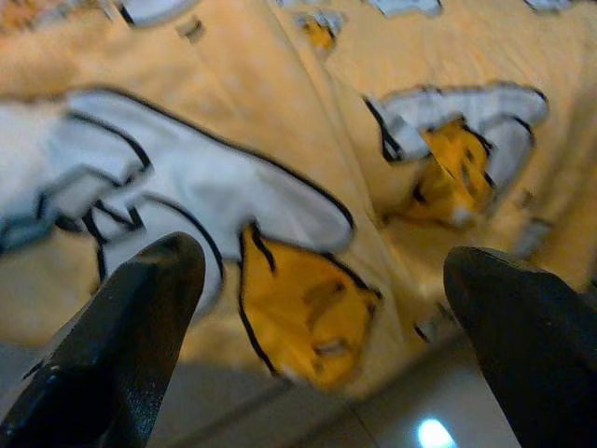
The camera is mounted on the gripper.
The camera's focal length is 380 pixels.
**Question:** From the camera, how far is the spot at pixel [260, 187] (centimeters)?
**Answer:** The camera is 29.6 cm from the spot at pixel [260, 187].

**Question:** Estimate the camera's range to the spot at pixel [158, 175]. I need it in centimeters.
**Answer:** Around 28.5 cm.

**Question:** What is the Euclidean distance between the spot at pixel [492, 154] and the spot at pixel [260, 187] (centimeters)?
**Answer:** They're about 25.4 cm apart.

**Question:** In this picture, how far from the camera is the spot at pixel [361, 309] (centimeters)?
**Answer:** I'd estimate 32.4 cm.

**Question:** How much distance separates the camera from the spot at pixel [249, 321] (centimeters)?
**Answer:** Looks like 30.5 cm.

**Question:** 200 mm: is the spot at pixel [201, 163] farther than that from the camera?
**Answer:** yes

